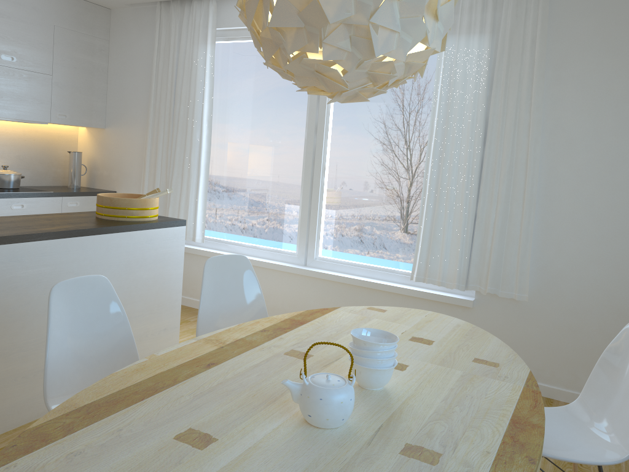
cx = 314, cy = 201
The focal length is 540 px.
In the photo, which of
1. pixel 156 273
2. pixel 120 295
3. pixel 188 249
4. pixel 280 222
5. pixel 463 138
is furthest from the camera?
pixel 188 249

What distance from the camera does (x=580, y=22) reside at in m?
3.35

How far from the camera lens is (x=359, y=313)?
8.13ft

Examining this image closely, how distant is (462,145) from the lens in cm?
363

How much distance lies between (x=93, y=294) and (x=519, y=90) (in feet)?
9.13

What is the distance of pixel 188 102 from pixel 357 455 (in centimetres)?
397

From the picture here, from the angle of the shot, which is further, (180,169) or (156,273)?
(180,169)

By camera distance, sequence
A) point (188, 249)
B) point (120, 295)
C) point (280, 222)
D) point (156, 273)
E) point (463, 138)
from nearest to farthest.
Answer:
point (120, 295)
point (156, 273)
point (463, 138)
point (280, 222)
point (188, 249)

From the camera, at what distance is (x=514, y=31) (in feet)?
11.4

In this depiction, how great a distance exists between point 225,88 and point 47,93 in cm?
156

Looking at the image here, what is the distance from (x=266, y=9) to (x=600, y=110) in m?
2.67

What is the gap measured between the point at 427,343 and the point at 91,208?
390cm

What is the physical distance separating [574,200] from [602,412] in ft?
5.37

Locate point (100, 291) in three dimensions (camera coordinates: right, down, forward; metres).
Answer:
(-0.84, 0.35, 2.12)

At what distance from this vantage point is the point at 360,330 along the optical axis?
1.74 metres

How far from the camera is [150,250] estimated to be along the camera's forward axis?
3.31 m

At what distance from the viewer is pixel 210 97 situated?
15.4ft

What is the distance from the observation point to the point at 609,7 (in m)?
3.28

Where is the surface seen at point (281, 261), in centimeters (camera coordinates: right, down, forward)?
(-27, 50, 451)

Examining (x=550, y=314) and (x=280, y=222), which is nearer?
(x=550, y=314)

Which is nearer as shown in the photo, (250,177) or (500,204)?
(500,204)

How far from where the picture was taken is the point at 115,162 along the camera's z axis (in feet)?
17.4

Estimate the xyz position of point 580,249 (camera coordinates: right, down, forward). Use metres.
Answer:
(1.66, 0.30, 3.39)
